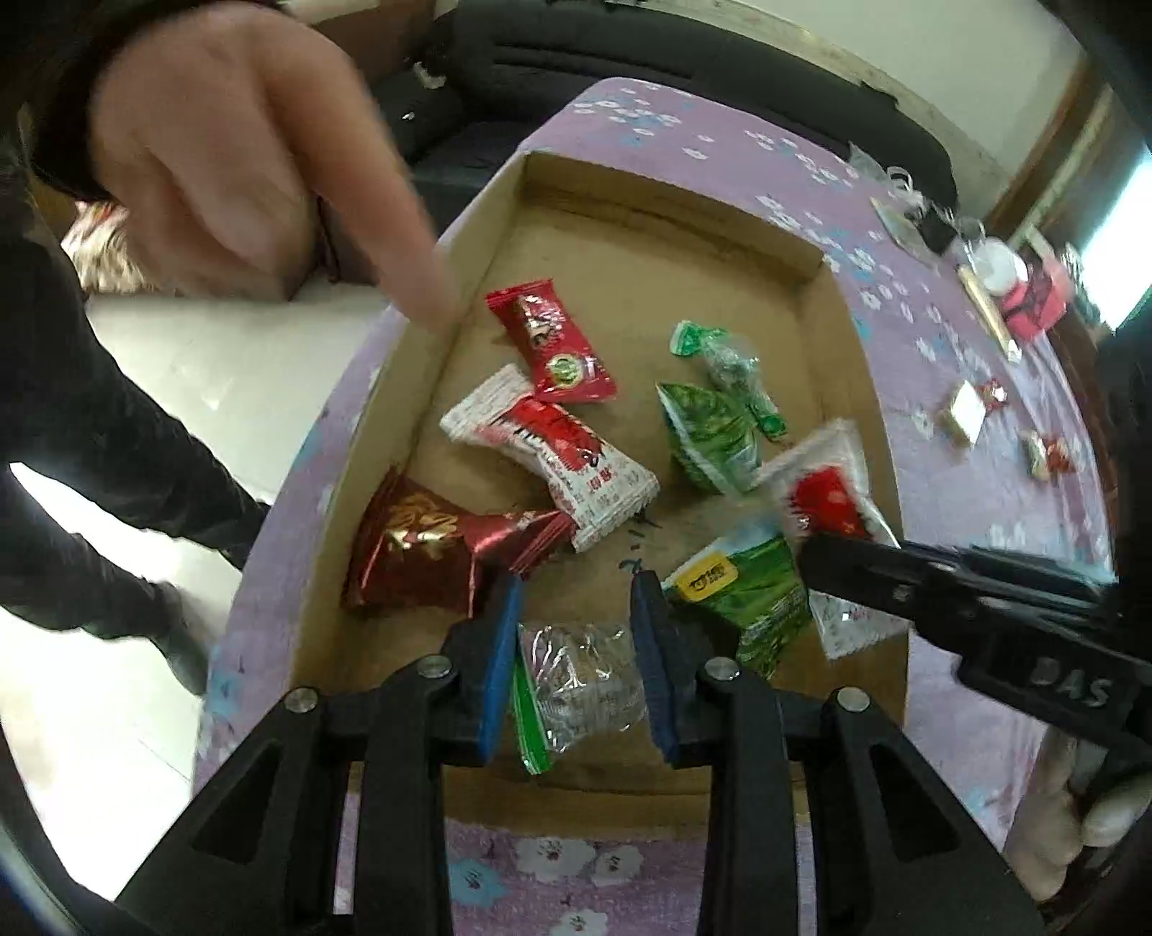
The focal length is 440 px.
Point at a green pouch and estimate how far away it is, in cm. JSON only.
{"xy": [710, 439], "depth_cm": 14.3}
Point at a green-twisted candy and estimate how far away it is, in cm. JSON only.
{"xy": [728, 367], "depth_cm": 18.5}
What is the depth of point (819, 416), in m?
0.210
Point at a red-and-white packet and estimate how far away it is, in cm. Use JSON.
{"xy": [554, 453], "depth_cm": 14.2}
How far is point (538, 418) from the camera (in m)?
0.151
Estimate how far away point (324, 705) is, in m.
0.064
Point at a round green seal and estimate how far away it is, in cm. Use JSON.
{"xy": [564, 371], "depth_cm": 16.3}
